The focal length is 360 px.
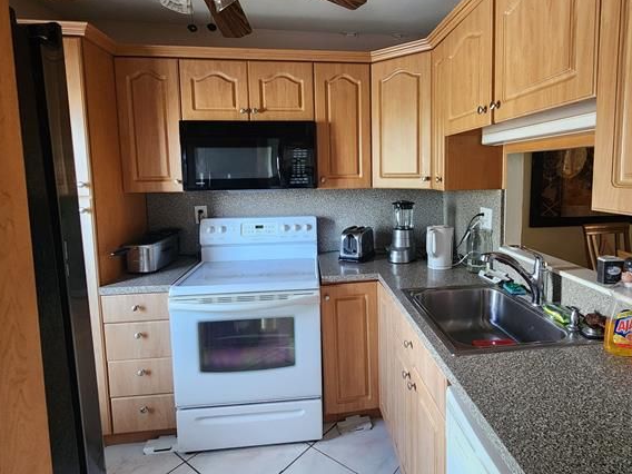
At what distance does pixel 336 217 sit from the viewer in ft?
8.14

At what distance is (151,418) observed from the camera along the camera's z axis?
2132mm

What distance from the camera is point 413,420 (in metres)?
1.44

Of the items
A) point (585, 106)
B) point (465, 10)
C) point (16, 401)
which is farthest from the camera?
point (465, 10)

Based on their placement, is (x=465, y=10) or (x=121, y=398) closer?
(x=465, y=10)

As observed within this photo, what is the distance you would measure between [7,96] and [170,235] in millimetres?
1818

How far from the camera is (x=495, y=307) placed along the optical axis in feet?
5.19

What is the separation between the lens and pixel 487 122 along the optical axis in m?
1.26

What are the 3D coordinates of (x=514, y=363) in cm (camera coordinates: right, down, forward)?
(55, 34, 97)

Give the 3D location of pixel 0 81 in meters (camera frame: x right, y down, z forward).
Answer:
(-0.47, -0.24, 0.57)

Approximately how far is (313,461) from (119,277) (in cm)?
141

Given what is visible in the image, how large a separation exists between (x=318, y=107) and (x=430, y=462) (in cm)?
178

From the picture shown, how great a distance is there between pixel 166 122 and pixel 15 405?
176cm

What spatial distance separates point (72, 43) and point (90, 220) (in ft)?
2.78

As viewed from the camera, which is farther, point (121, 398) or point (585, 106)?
point (121, 398)

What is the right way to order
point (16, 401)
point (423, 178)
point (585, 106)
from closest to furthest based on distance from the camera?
point (16, 401), point (585, 106), point (423, 178)

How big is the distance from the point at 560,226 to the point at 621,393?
1.38m

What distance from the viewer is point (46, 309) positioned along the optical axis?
31.6 inches

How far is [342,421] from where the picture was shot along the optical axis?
2.19 m

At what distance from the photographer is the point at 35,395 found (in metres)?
0.66

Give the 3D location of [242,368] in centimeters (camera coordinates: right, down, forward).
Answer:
(-36, 67, 198)

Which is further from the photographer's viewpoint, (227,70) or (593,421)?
(227,70)

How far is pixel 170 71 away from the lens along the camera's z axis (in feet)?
6.62
